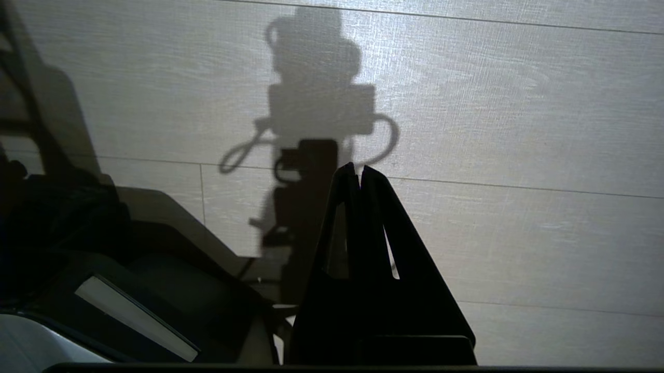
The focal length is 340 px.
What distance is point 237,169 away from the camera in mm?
445

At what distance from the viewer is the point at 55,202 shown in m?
0.37

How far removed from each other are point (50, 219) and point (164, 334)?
0.653 feet

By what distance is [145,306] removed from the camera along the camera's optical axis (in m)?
0.29

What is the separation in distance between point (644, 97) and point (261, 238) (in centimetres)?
51.9

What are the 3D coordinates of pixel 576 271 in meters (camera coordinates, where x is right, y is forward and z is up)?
(0.363, 0.491, -0.126)

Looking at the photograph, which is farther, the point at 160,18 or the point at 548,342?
the point at 548,342

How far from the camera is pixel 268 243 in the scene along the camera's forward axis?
1.599ft

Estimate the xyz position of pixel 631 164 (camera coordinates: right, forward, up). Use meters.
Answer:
(0.389, 0.429, 0.029)

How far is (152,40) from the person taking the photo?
1.268ft

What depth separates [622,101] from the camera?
0.40m

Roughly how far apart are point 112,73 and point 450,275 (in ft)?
1.73

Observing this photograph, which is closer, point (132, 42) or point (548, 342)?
point (132, 42)

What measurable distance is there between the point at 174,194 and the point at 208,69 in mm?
178

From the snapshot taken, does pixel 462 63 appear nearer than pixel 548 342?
Yes

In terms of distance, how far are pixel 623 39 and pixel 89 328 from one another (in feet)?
1.94

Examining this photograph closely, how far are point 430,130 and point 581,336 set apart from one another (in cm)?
43.7

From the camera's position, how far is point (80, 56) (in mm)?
395

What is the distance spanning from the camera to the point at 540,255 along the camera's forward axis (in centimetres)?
48.3

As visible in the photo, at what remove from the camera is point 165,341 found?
0.942 ft

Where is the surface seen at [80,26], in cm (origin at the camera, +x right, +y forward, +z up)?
(-28.8, 38.2, 18.5)
